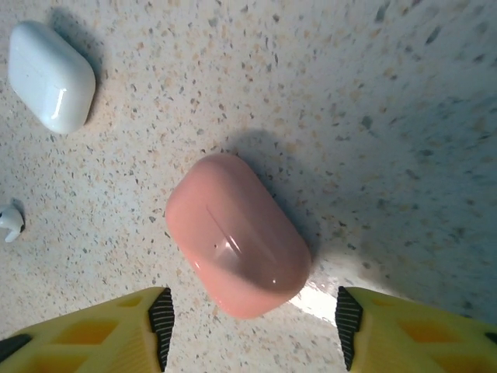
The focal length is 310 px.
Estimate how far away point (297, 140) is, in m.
0.109
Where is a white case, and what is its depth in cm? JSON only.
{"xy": [51, 75], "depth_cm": 14.6}
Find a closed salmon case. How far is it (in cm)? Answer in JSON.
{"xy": [237, 234], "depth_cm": 10.1}
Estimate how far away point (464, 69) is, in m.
0.081
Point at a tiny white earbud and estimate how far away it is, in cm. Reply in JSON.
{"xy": [9, 221], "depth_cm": 22.2}
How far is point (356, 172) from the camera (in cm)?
10.0
